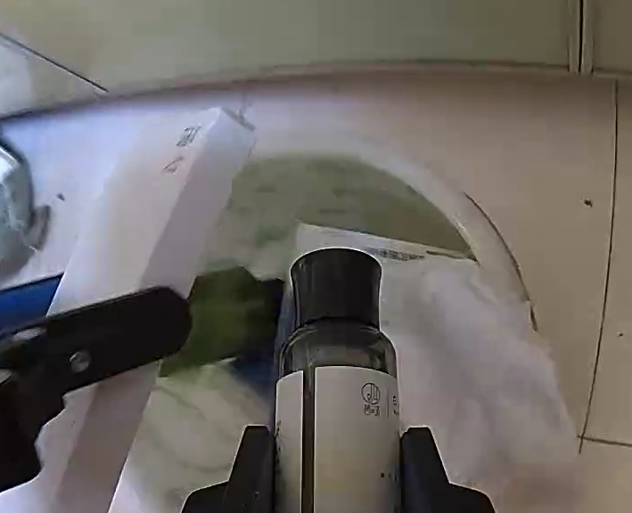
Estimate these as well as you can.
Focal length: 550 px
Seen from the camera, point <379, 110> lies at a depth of 33.9 cm.
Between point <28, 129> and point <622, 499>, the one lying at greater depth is point <28, 129>.
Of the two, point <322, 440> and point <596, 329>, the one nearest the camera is point <322, 440>.
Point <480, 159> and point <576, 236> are 7.1 cm apart.
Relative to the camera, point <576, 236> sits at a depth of 27.4 cm.
